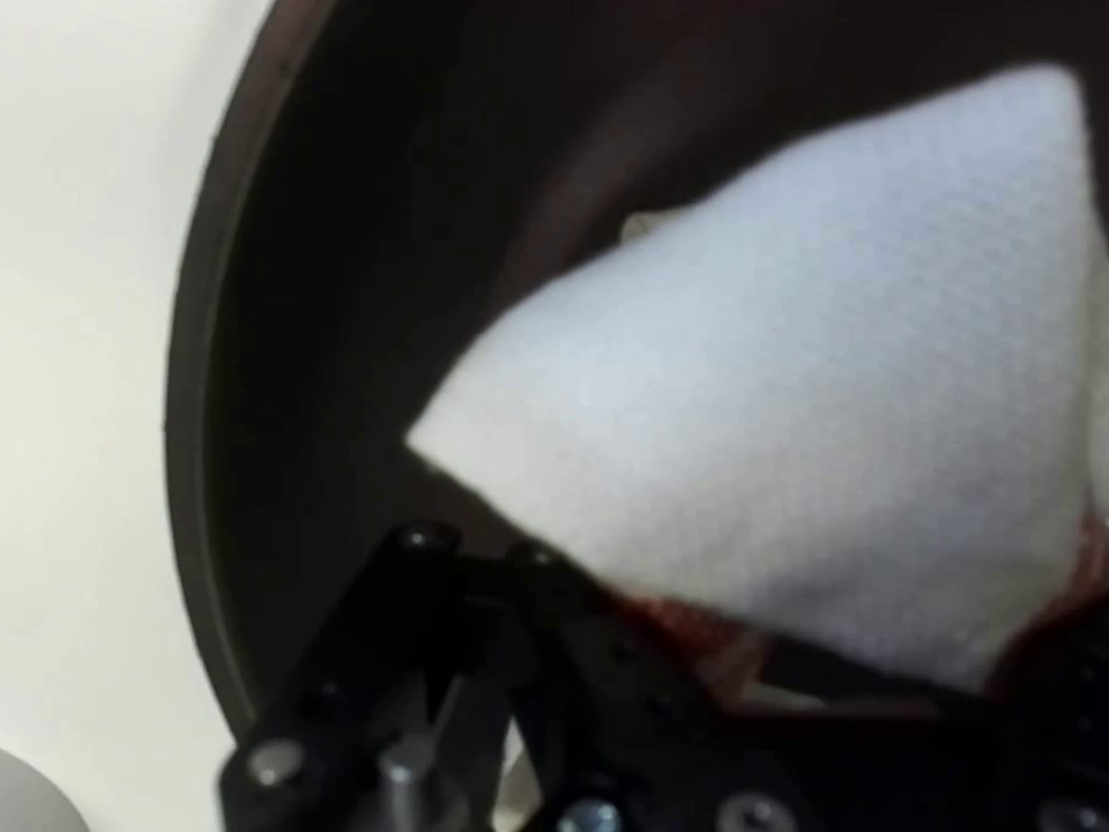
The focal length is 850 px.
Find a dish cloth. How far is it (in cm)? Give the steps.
Pixel: (824, 394)
Edge pixels: (656, 599), (1083, 103)
Size in the image = sqrt((1083 - 656)**2 + (599 - 103)**2) = 654 px
Real size ~ 8.5 cm
Depth = focal length * real size / size in the image = 850 * 8.5 / 654 = 11.0 cm
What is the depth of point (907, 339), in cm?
10.9
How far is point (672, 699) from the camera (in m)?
0.095
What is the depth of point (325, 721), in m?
0.097
